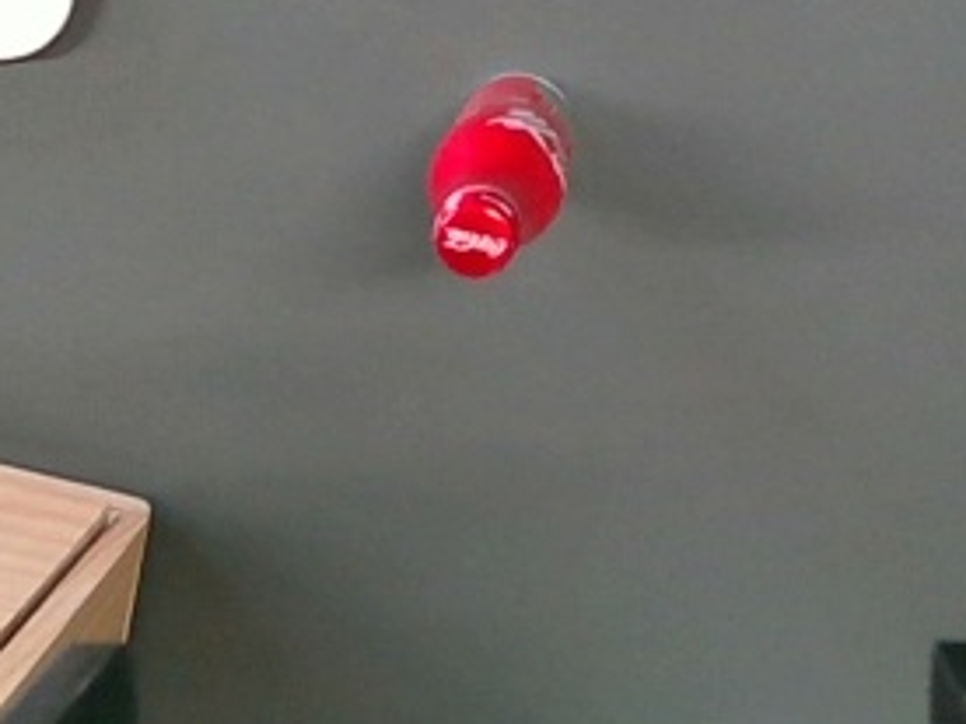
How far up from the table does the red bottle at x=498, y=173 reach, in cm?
16.3 centimeters

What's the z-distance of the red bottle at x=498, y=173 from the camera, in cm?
49.1 centimeters

